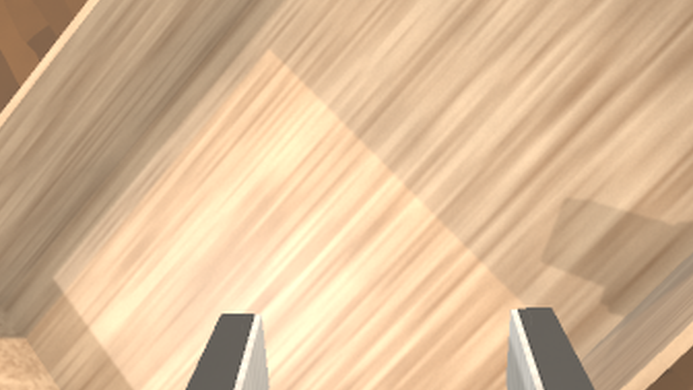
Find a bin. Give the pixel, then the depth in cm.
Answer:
(397,143), 23.7 cm

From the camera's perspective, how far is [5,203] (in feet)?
0.82

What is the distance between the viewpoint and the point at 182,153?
0.27 metres

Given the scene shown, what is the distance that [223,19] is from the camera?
25.6 cm

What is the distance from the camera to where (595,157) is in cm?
21.1
